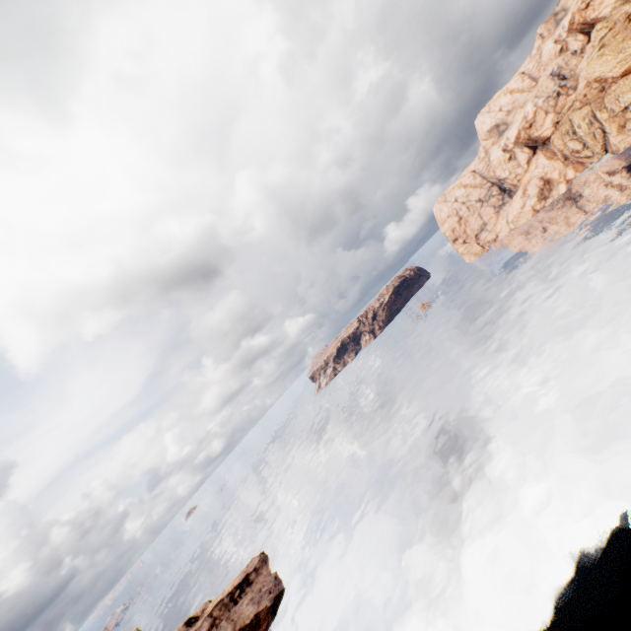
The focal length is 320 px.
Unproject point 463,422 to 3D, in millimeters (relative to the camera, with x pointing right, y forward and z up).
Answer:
(24015, 51062, -17313)

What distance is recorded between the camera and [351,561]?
1873 inches

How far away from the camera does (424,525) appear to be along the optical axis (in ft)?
135

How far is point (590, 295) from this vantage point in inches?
1945

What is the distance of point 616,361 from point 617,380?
10.2 feet

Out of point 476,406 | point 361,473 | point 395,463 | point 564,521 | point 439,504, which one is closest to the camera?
point 564,521

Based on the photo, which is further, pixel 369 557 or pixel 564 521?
pixel 369 557

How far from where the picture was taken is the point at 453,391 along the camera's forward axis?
201 ft

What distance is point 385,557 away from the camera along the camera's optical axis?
139 ft

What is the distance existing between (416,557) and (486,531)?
32.8ft

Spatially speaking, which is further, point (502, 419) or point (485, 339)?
point (485, 339)

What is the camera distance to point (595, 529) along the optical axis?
25656mm

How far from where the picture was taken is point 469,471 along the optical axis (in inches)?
1645

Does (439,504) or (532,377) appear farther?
(532,377)

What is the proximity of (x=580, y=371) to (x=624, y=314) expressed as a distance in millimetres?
9886

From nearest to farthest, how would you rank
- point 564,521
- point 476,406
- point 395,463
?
point 564,521 < point 476,406 < point 395,463

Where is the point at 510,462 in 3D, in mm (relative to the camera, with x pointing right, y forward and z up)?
(23164, 37531, -17534)

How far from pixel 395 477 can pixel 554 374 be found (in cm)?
2997

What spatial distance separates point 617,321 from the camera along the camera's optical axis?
40594 mm

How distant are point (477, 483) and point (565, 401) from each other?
1445cm

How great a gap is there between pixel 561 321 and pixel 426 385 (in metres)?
30.9

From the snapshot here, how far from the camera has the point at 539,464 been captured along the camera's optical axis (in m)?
34.2

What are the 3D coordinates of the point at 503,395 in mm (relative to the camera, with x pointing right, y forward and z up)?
(28612, 48062, -12241)
